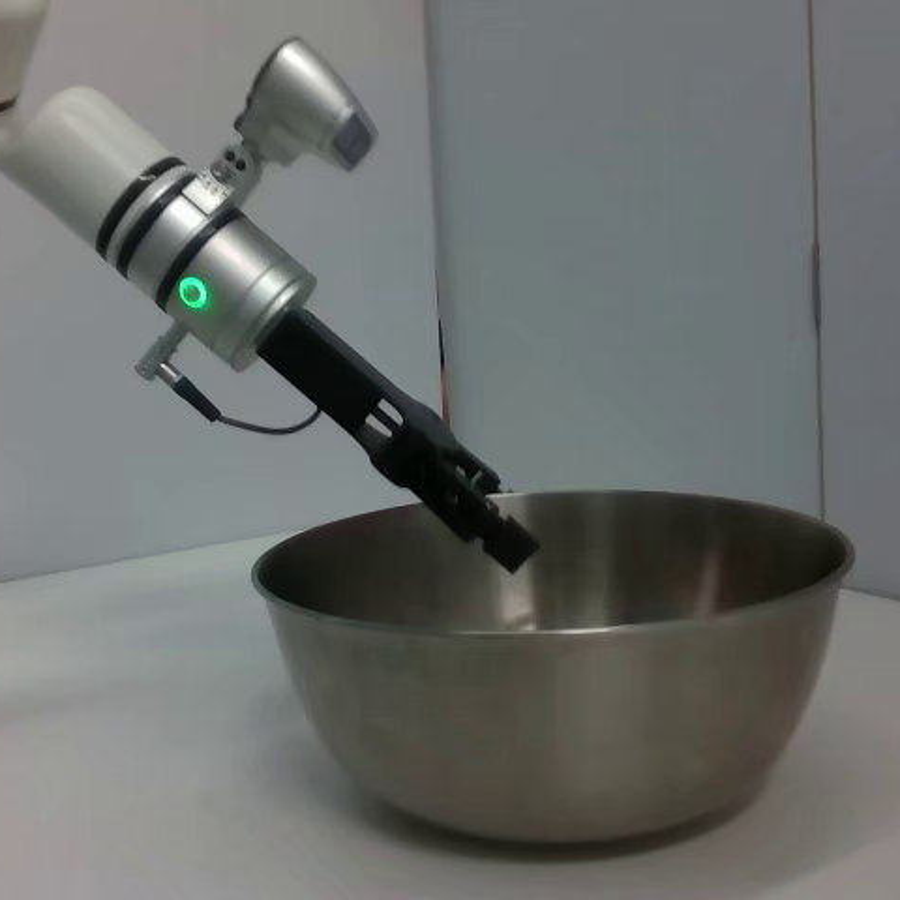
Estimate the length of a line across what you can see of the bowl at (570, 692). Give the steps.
True size ≈ 17.7 cm
Edge pixels: (287, 667), (820, 667)
Size in the image = 820 − 287 = 533 px
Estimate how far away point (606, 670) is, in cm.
33.2
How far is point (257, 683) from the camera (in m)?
0.575
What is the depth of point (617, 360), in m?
0.805
